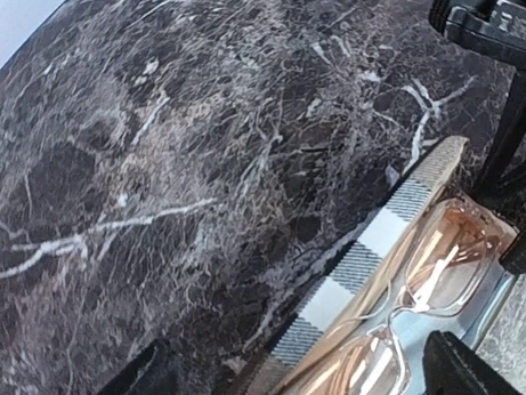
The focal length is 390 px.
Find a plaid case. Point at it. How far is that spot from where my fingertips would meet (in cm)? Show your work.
Where the fingertips would meet: pixel (304, 357), depth ~ 9.2 cm
Plaid case: pixel (260, 379), depth ~ 11.4 cm
Ahead = object depth - fingertip depth = 11.4 - 9.2 = 2.2 cm
Right of the fingertips ~ -1.4 cm
Down from the fingertips ~ 2.1 cm
Distance = sqrt(ahead**2 + right**2 + down**2) = sqrt(2.2**2 + (-1.4)**2 + 2.1**2) = 3.3 cm
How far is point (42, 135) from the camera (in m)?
0.262
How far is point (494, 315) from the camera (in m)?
0.166
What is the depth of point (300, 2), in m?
0.305
